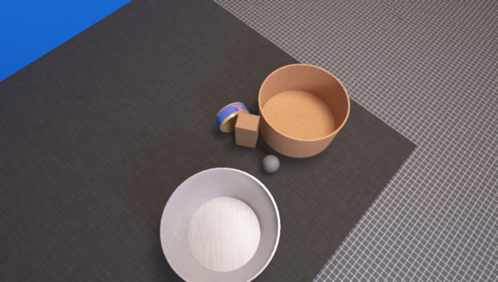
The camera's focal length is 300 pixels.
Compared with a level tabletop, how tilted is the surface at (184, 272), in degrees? 80
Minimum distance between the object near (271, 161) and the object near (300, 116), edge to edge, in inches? 0.9
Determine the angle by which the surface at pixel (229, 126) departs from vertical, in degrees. 0
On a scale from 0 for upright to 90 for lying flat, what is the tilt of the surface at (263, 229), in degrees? 25
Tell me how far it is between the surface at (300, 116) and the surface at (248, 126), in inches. 7.5
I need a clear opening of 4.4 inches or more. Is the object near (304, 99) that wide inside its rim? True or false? True
